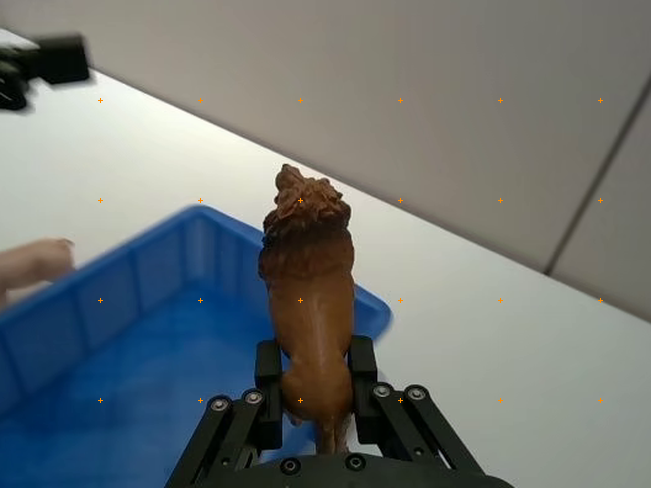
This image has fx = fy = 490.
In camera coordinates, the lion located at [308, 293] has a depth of one hundred sixty millimetres.
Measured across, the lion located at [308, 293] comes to twenty-eight millimetres.
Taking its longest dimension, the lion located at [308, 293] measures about seventy-nine millimetres.
